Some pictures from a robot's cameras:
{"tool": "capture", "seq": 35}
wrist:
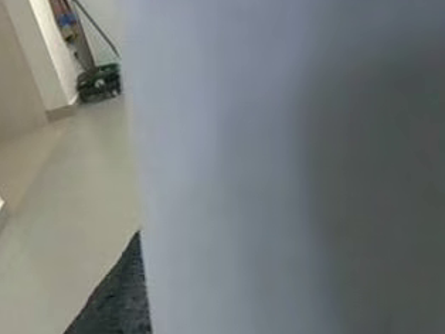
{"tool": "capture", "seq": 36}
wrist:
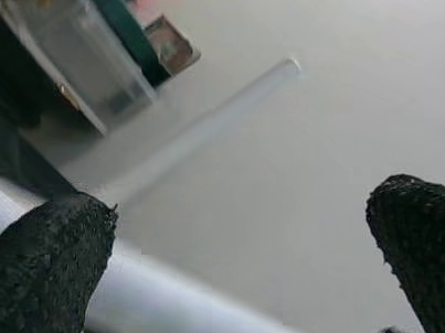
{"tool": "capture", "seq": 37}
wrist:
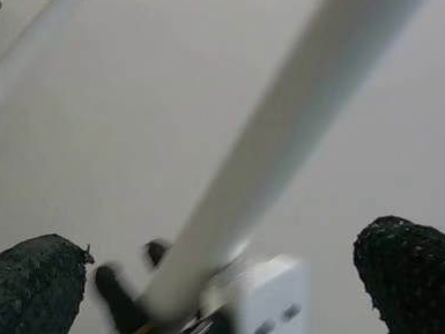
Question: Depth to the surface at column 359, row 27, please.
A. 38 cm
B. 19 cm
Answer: B

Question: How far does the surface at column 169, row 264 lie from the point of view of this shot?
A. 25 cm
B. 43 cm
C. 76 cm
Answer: A

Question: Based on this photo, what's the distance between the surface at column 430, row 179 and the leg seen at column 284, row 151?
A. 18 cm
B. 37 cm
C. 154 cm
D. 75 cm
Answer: B

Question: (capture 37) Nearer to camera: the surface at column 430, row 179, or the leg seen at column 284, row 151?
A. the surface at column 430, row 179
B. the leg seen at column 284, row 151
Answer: B

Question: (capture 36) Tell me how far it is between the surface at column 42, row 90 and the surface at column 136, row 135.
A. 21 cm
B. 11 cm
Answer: A

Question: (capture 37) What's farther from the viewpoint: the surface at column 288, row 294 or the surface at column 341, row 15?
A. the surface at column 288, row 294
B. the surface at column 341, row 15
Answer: A

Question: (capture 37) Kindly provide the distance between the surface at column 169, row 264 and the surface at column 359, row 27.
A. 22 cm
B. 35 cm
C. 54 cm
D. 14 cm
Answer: D

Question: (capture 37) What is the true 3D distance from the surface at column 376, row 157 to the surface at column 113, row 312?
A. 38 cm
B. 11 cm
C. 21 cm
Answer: A

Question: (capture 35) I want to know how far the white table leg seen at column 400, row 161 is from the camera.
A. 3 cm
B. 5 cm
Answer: B

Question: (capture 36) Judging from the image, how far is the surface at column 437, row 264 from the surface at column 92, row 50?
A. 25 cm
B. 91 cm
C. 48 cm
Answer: B

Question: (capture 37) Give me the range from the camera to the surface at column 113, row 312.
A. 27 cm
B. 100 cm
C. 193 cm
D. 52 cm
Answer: A

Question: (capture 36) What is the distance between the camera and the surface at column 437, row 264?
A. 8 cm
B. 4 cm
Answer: A

